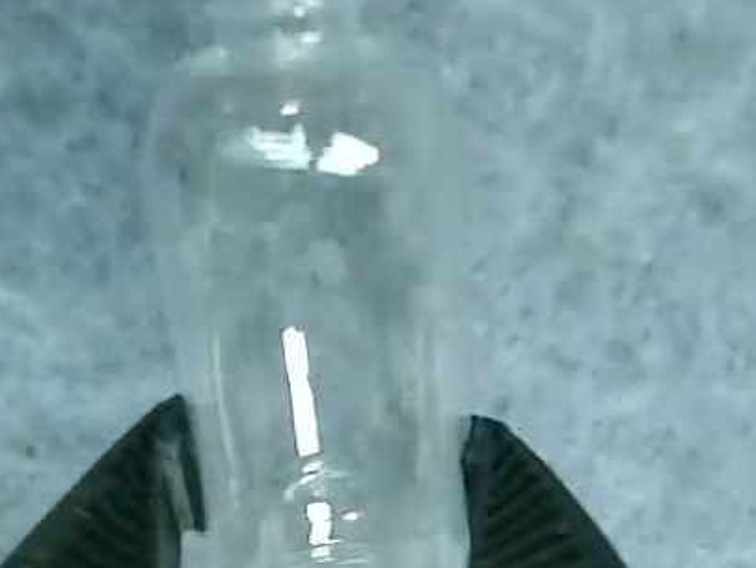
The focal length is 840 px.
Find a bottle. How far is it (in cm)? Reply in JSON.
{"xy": [291, 187], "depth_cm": 11.8}
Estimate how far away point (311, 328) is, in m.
0.126
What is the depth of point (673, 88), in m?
0.121
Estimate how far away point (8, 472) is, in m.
0.146
